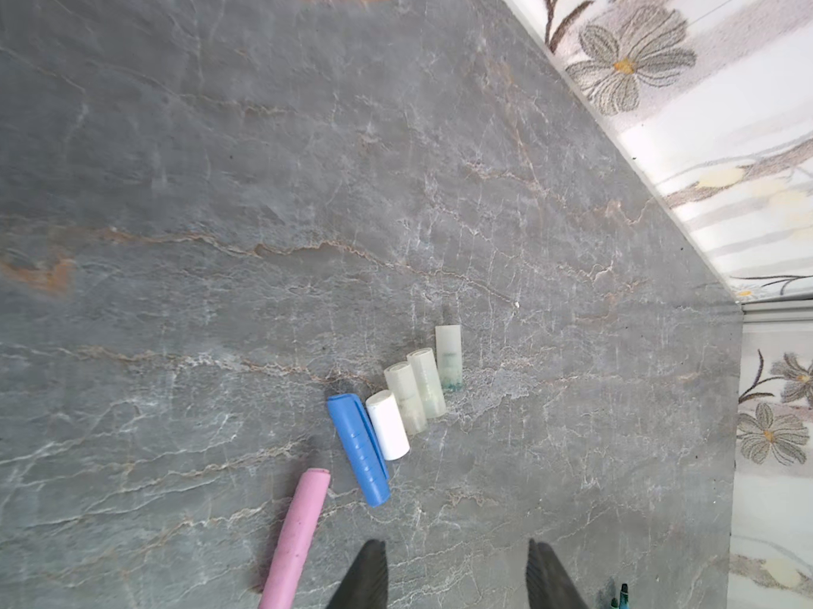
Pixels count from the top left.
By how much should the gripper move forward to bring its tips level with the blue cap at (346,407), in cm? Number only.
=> 9.6
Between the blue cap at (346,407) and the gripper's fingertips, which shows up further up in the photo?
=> the blue cap at (346,407)
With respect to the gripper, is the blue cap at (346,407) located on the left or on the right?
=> left
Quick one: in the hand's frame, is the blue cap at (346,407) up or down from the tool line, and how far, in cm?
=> down by 2.9
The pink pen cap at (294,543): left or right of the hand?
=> left
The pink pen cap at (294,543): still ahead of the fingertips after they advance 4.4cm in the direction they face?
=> yes
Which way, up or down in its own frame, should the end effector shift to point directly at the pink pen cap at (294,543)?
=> down
